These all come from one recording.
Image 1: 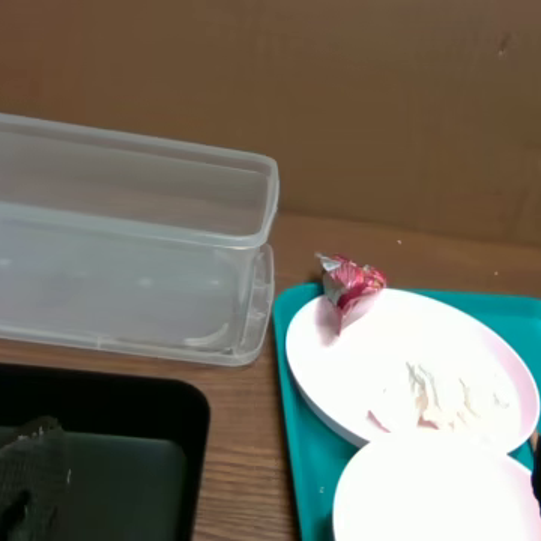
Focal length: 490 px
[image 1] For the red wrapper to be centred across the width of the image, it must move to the left.
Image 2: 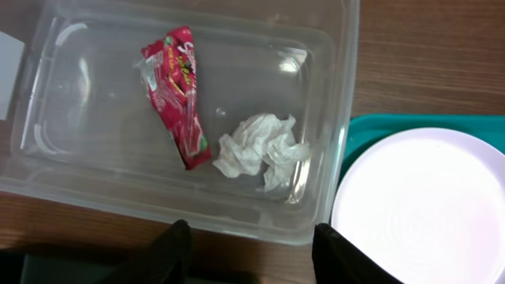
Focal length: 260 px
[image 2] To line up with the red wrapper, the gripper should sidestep left.
